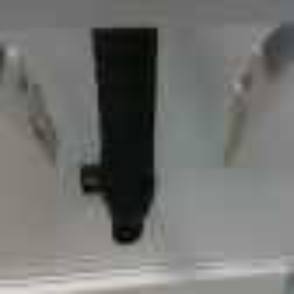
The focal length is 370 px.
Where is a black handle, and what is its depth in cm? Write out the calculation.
Location: (127, 131)
Edge pixels: (103, 136), (152, 136)
Apparent size = 152 - 103 = 49 px
True size ~ 2.7 cm
Distance from the camera = focal length * true size / apparent size = 370 * 2.7 / 49 = 20.4 cm
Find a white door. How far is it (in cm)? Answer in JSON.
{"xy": [201, 236], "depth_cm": 34.3}
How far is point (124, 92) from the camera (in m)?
0.187
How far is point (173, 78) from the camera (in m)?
0.273
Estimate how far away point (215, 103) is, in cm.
28.5
